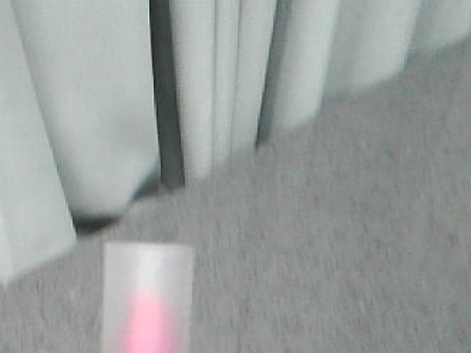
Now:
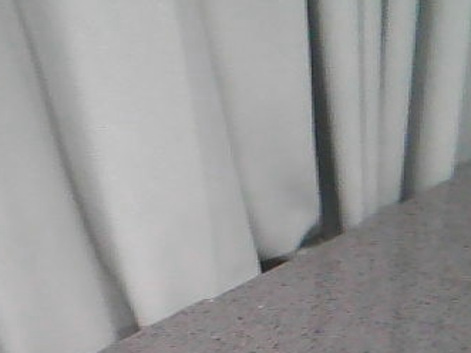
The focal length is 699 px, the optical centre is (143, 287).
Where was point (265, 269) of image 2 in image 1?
[82, 236]
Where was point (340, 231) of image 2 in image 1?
[181, 180]
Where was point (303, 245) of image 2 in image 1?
[135, 198]
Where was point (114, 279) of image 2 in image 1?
out of view
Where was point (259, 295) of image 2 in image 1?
[71, 278]
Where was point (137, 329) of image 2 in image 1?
out of view
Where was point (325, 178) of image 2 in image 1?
[162, 112]
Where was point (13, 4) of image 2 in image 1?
out of view
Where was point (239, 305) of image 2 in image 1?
[41, 294]
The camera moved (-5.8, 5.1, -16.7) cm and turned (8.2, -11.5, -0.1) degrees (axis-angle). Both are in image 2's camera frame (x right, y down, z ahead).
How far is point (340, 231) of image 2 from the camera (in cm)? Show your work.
Match in image 1: (181, 180)
Lens distortion: small
With the camera's turn undone = (181, 180) rotated by (-8.2, 11.5, 0.1) degrees = (324, 280)
Shift in y = 280 - 231 = 49 px
Pixels from centre = 280 - 287 = -7 px
Depth = (focal length × move down - pixels from centre × move ahead) / shift = (699 × 5.1 - (-7) × (-16.7)) / 49 = (3564.9 - 116.9) / 49 = 3448 / 49 = 70.4 cm
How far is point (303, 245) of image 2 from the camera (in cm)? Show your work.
Match in image 1: (135, 198)
Lens distortion: small
With the camera's turn undone = (135, 198) rotated by (-8.2, 11.5, 0.1) degrees = (277, 298)
Shift in y = 298 - 245 = 53 px
Pixels from centre = 298 - 287 = 11 px
Depth = (focal length × move down - pixels from centre × move ahead) / shift = (699 × 5.1 - 11 × (-16.7)) / 53 = (3564.9 - (-183.7)) / 53 = 3748.6 / 53 = 70.7 cm
